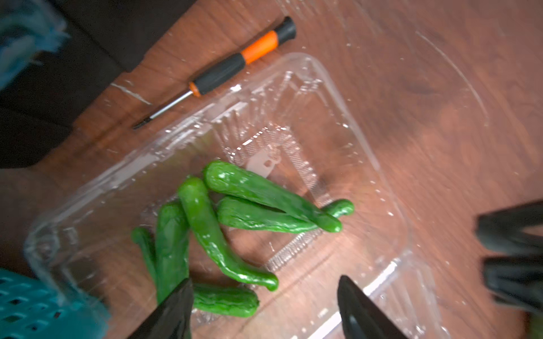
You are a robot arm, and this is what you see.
What's the forward offset of the container at (280, 126) from the fingertips along the tool axis (m)? Answer: Looks like 0.10 m.
Depth to the screwdriver at (221, 72), please. (in m) Answer: Around 0.15 m.
Whether the small green pepper at (234, 267) is to the gripper's right. Write 1 for yes and 0 for no. Answer: 0
How far in the gripper's pointing direction does the small green pepper at (234, 267) lie beyond the fingertips (m)? Answer: 0.03 m along the approach axis.
So if I just push forward from here, do I pass within 0.04 m of the screwdriver at (221, 72)? Write 1 for yes and 0 for no. Answer: 0
What's the depth to the teal basket at (70, 324) (m)? Answer: It's 0.12 m away.
